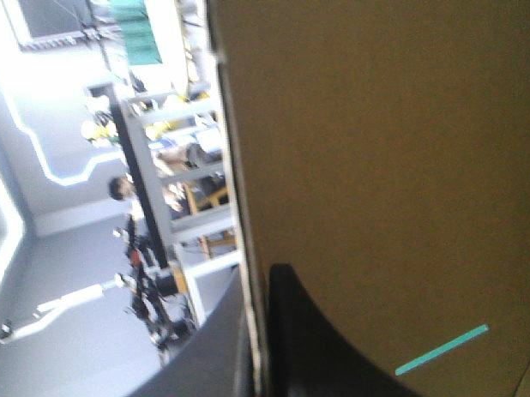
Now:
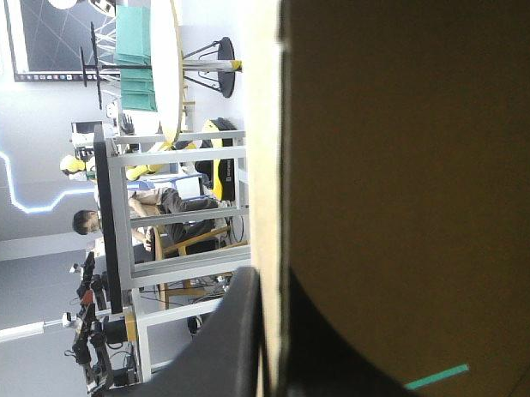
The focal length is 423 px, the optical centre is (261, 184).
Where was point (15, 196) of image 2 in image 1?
[48, 170]
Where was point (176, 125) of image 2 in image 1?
[184, 75]
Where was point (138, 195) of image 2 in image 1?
[162, 154]
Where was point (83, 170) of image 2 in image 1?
[106, 135]
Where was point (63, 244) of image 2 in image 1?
[103, 211]
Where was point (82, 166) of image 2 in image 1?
[104, 132]
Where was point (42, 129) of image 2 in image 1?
[58, 101]
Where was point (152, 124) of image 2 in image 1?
[160, 78]
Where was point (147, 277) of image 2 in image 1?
[187, 231]
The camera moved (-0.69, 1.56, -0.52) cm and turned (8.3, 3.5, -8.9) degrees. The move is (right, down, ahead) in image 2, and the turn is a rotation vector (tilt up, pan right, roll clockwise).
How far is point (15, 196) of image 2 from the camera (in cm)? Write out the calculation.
Match in image 1: (48, 170)
Lens distortion: small
Corrected for the turn = (48, 170) rotated by (-8.3, -3.5, 8.9) degrees = (15, 196)
Shift in x = 15 - 15 = 0 px, too small to triangulate
Depth ~ 490.8 cm
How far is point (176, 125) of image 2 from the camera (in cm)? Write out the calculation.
Match in image 1: (184, 75)
Lens distortion: small
Corrected for the turn = (184, 75) rotated by (-8.3, -3.5, 8.9) degrees = (173, 125)
Shift in x = 173 - 176 = -3 px, too small to triangulate
Depth ~ 209.6 cm
